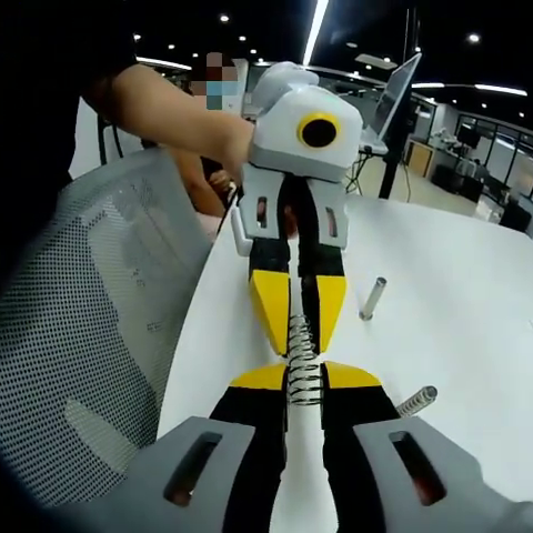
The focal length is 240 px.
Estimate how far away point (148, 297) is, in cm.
21.4
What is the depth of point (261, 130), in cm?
13.7
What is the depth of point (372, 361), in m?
0.221
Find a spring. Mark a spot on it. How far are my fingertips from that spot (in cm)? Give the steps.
Where the fingertips would meet: pixel (303, 369), depth ~ 12.5 cm
Spring: pixel (303, 358), depth ~ 12.1 cm
Forward = object depth - fingertip depth = 12.1 - 12.5 = -0.4 cm
Right of the fingertips ~ 0.0 cm
Down from the fingertips ~ -0.9 cm
Total distance = sqrt(forward**2 + right**2 + down**2) = sqrt((-0.4)**2 + 0.0**2 + (-0.9)**2) = 1.0 cm
